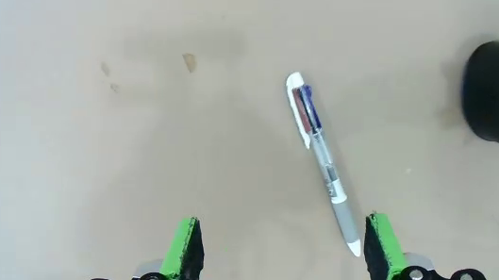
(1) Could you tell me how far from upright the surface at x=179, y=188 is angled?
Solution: approx. 90 deg
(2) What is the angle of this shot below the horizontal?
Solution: approx. 78 deg
